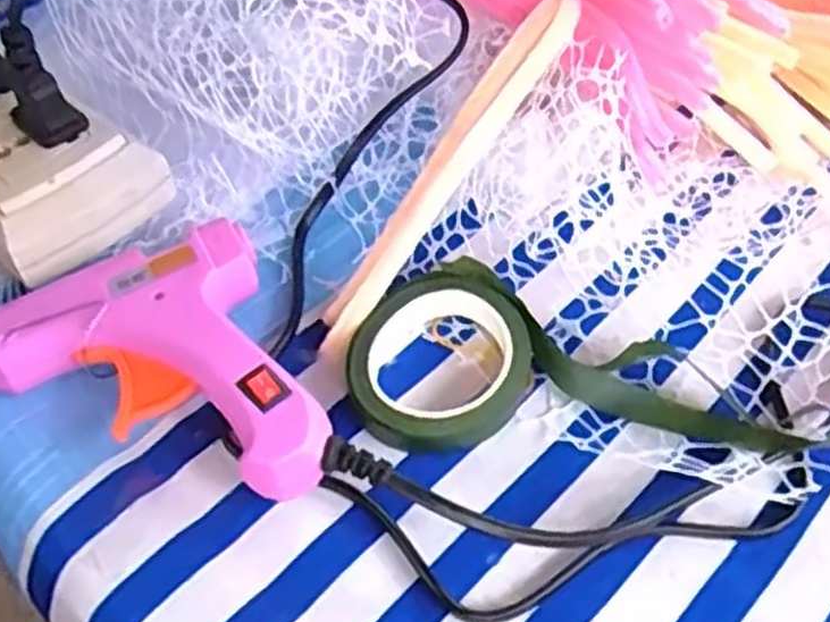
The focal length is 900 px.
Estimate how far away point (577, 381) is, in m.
0.287
